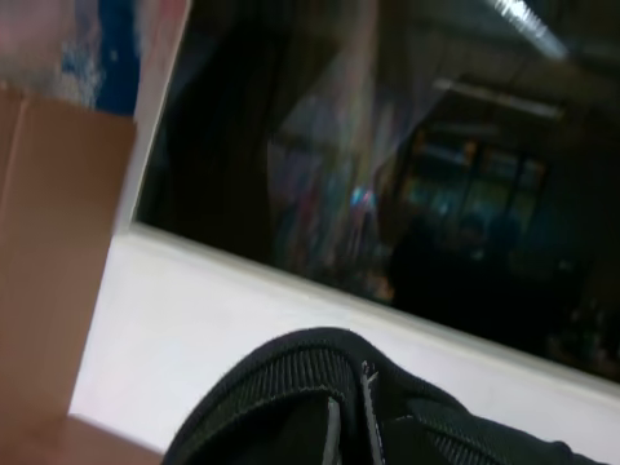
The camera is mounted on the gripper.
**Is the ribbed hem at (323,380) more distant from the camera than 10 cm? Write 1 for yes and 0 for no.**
0

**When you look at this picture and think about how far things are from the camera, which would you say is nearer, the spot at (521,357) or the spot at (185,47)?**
the spot at (521,357)

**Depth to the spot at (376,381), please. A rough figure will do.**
8 cm

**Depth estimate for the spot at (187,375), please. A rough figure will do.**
79 cm

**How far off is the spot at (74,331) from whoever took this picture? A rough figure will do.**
80 cm

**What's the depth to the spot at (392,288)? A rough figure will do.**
76 cm

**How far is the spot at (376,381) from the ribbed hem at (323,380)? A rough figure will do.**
1 cm

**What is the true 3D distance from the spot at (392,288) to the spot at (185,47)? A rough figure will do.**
60 cm

